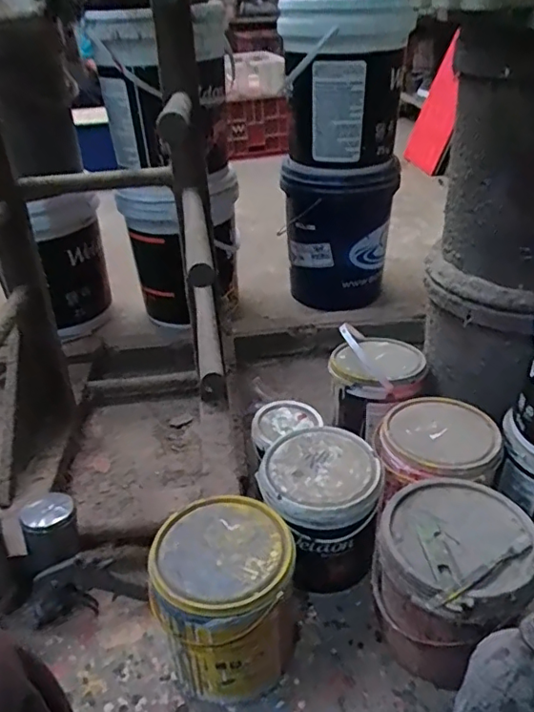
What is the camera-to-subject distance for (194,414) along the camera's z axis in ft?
4.138

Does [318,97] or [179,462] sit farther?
[318,97]

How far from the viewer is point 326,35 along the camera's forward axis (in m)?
1.240

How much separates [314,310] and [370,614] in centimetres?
83.9

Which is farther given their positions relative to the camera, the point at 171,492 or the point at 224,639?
the point at 171,492

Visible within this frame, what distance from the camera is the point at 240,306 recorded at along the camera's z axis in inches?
72.50

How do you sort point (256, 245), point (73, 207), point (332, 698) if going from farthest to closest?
point (256, 245) → point (73, 207) → point (332, 698)

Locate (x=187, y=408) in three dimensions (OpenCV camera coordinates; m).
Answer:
(-0.183, 0.122, 1.287)

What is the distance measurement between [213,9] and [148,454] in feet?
3.112

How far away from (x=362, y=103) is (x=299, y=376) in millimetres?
677

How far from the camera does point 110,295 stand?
5.381 feet

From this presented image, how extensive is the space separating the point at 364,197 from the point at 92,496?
996 millimetres

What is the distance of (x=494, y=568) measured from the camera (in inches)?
26.04

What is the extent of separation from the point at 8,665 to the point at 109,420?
3.128 ft

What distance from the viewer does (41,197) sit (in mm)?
1283

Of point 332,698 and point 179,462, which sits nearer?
point 332,698

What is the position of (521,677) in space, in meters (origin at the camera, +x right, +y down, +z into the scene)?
(0.226, 0.285, 0.498)

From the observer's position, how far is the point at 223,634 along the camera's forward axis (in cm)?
64.8

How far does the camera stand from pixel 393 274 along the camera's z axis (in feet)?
6.023

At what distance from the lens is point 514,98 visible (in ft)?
2.444

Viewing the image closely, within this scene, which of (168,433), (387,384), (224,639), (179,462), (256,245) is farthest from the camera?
(256,245)

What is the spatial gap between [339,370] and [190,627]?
0.560 metres

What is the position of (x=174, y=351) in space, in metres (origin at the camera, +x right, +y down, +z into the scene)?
(-0.237, -0.011, 1.430)
